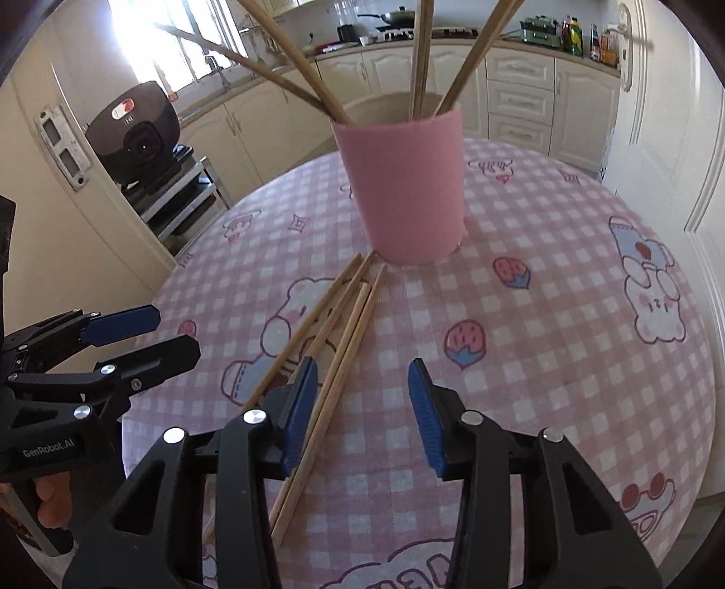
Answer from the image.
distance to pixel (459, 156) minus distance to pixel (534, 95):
-88 centimetres
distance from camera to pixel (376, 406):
15 centimetres
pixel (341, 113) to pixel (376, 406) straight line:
17 centimetres
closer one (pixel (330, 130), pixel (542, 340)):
pixel (542, 340)
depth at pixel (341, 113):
13 centimetres
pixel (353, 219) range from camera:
25 centimetres
